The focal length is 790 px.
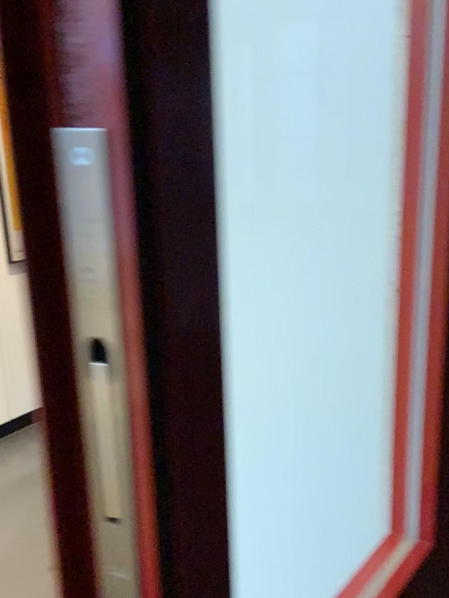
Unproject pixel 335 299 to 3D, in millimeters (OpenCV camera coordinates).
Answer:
(173, 1, 1233)

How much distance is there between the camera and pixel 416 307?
0.87m

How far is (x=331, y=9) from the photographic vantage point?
1.13m

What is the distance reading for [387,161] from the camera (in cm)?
114

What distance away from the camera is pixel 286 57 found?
118 cm

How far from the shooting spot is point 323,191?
3.90ft

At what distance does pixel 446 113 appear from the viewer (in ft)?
2.63

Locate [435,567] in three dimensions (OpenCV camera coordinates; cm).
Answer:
(25, 32, 91)

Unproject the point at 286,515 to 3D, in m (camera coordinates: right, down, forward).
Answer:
(0.10, 0.36, 1.29)

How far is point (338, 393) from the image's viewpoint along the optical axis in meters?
1.27

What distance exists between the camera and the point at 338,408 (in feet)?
4.16

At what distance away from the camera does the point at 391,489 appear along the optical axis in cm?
90
